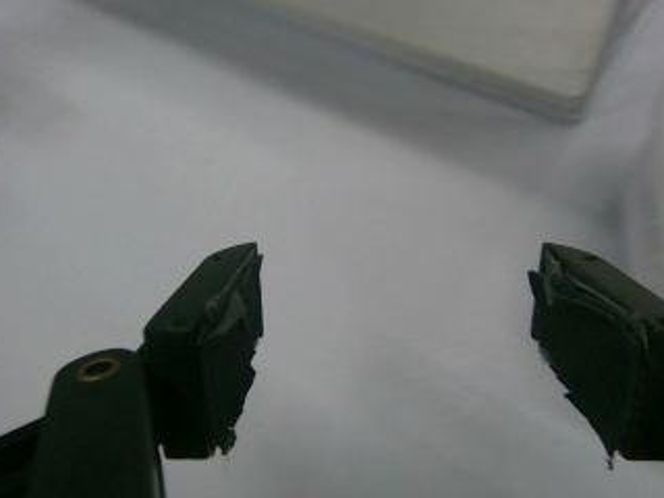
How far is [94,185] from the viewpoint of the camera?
276 mm

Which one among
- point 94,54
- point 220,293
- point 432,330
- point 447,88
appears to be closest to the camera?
point 220,293

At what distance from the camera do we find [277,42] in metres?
0.282

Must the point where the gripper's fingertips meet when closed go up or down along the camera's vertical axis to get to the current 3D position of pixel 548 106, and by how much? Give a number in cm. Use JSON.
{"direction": "up", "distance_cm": 7.3}

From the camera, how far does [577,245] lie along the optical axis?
0.185 meters

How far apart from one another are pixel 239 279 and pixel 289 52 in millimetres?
226

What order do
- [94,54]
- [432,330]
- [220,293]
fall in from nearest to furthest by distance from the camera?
[220,293]
[432,330]
[94,54]

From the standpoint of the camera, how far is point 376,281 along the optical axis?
0.204 m

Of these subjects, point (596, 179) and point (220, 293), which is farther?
point (596, 179)

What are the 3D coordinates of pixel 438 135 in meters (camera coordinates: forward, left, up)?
(0.224, -0.054, 0.057)

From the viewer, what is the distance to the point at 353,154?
234 millimetres

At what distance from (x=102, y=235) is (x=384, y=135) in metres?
0.165

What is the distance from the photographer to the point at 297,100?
0.849 feet

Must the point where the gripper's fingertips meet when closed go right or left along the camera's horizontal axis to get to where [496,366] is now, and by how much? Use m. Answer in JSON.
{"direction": "right", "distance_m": 0.050}

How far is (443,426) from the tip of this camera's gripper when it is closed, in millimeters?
92

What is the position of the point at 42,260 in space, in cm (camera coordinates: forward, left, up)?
(26.2, 16.2, -0.6)

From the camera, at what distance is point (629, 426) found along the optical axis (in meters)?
0.067

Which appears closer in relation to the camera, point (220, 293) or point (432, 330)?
point (220, 293)

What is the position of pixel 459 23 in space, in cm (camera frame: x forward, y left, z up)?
(23.0, -6.6, 11.7)

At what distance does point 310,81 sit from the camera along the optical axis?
262 millimetres

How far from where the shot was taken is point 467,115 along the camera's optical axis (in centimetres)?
22.4

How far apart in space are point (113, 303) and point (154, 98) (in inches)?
5.31

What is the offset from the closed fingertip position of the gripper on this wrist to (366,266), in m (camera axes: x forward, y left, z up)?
(0.096, 0.000, -0.002)

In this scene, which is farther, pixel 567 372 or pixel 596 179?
pixel 596 179

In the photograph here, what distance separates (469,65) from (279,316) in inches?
6.01

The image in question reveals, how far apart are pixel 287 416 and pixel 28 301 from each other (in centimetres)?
16.3
